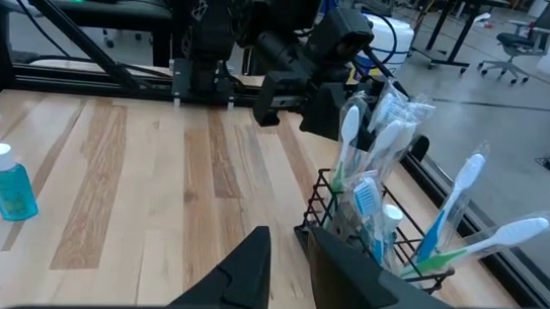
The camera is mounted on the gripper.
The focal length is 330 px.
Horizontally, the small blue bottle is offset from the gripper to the left.
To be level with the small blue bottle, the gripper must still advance 22 cm.
